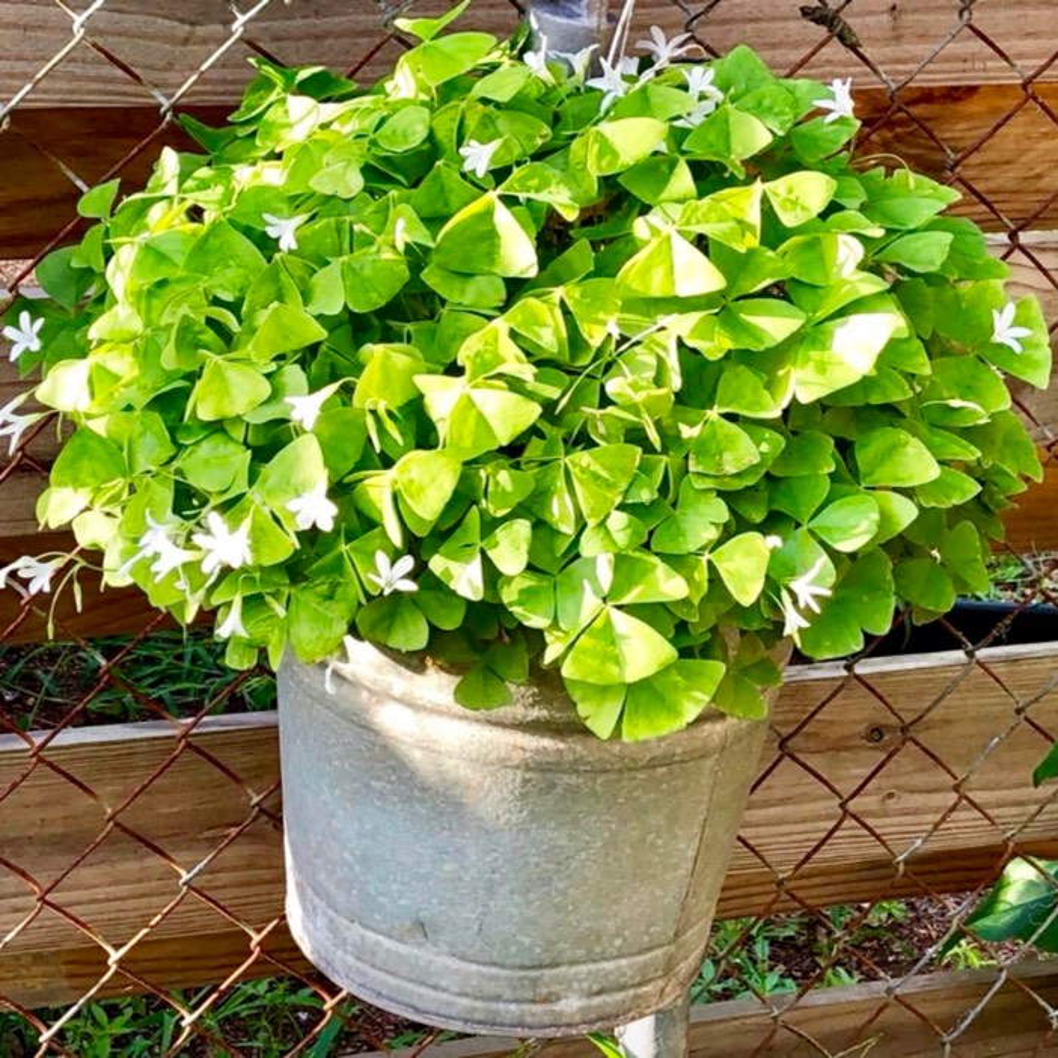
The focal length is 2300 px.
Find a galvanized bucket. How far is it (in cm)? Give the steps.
Position in the image: (501, 847)
Edges: (284, 798), (718, 892)
Apparent size = sqrt((718 - 284)**2 + (892 - 798)**2) = 444 px
Actual size ~ 24.0 cm
Depth = focal length * actual size / apparent size = 2300 * 24.0 / 444 = 124.3 cm
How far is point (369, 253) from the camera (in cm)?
112.1
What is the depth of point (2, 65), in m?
1.338
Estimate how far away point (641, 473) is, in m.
1.097
